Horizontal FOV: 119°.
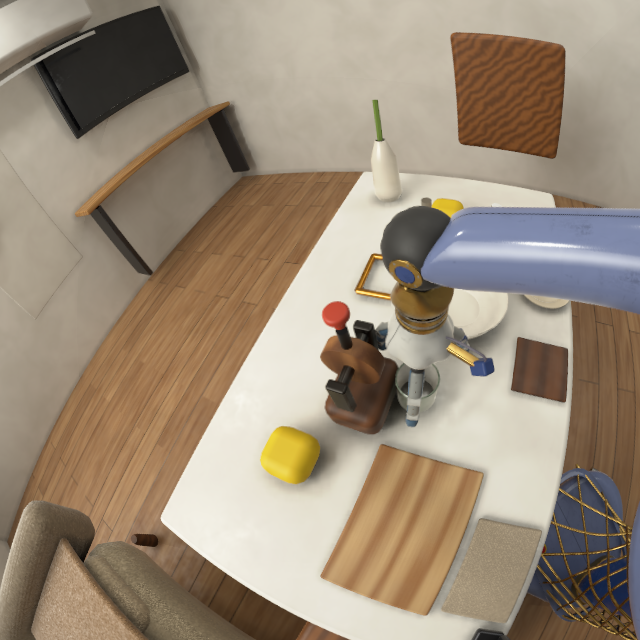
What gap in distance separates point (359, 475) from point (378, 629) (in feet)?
0.932

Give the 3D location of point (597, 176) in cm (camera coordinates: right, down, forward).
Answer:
(203.7, -105.4, 144.1)

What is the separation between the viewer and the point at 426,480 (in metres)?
0.437

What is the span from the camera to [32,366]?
5.061 ft

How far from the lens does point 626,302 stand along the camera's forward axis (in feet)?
0.388

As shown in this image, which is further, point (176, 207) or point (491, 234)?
point (176, 207)

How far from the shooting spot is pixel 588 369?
106.4 cm

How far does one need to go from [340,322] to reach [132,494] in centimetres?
169.7

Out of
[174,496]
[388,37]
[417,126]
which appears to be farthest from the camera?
[417,126]

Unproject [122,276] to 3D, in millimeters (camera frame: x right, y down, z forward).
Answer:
(-1620, -357, 2166)

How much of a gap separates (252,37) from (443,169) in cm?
189.6

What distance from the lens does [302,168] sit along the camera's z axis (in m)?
2.728

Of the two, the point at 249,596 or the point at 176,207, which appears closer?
the point at 249,596

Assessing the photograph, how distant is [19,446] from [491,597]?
2855mm

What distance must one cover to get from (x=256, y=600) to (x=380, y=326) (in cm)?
127.5

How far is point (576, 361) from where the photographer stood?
43.62 inches

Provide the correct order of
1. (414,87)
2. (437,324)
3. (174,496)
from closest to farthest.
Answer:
(437,324) < (174,496) < (414,87)

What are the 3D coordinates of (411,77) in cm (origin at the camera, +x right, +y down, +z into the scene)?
(63.3, -167.9, 161.5)

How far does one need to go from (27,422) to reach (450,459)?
106.47 inches

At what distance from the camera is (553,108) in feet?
2.388

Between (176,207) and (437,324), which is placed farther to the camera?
(176,207)

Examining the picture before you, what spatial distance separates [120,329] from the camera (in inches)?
83.25

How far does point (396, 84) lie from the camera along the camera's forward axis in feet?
5.599
